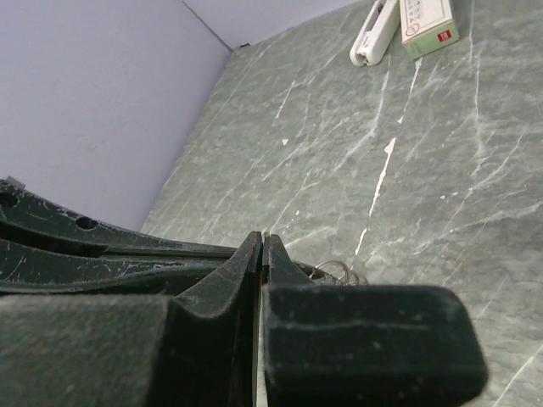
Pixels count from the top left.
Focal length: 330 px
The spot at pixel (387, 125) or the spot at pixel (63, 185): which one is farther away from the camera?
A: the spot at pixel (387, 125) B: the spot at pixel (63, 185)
B: the spot at pixel (63, 185)
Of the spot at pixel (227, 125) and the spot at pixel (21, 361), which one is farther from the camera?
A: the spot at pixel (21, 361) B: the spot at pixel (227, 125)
B: the spot at pixel (227, 125)
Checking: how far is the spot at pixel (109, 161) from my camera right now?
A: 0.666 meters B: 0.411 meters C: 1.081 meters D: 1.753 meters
A: 0.666 meters
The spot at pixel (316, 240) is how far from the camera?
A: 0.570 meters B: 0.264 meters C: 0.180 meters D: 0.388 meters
D: 0.388 meters
